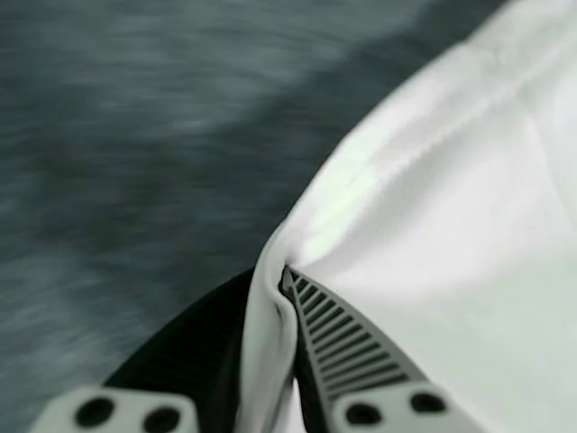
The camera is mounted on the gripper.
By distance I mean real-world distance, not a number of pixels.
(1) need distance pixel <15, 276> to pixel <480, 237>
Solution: Approx. 15.6 centimetres.
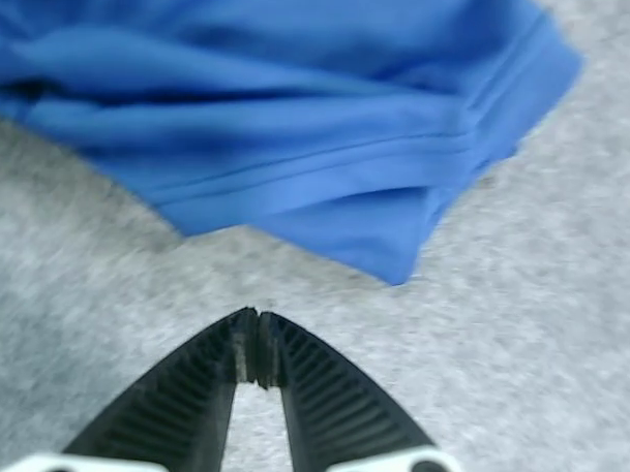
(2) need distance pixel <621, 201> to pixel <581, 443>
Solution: Approx. 11.3 centimetres.
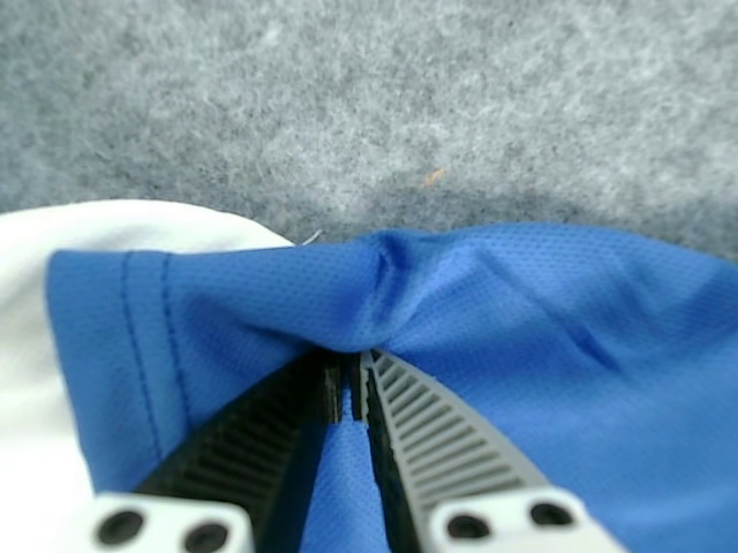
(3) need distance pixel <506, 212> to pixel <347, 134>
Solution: Approx. 3.4 centimetres.
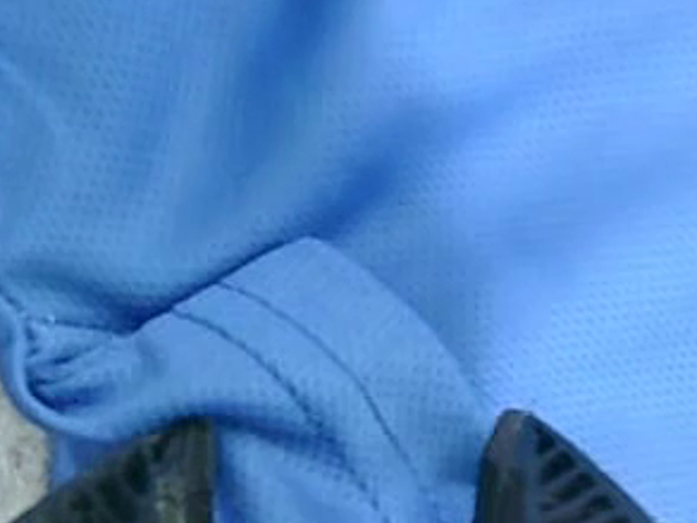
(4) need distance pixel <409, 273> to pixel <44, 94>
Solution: Approx. 4.9 centimetres.
